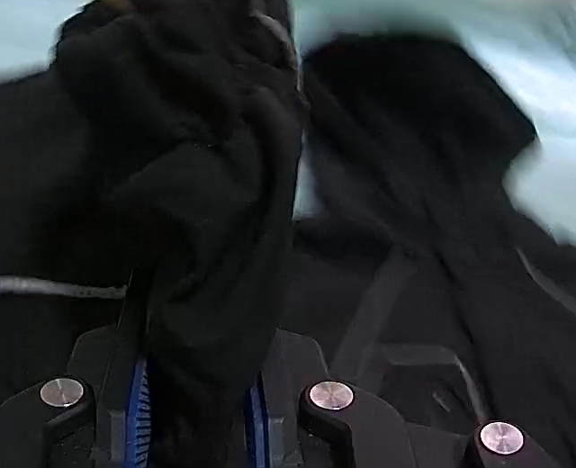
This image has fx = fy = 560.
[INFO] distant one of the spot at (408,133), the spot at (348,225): spot at (408,133)
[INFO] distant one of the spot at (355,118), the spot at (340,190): spot at (355,118)
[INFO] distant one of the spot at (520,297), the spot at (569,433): spot at (520,297)
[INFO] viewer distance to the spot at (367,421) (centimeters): 8.3
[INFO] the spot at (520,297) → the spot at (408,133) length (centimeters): 22.0
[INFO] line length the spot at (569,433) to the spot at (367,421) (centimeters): 26.2
